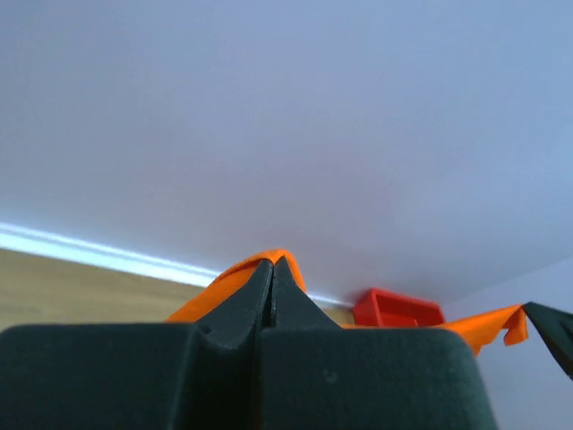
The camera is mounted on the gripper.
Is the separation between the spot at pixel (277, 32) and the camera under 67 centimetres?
yes
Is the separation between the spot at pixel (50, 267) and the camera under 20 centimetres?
no
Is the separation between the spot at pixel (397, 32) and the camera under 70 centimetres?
yes
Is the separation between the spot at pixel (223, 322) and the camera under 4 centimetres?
no
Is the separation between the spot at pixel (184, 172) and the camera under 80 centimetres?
yes
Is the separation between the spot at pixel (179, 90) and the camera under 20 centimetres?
no
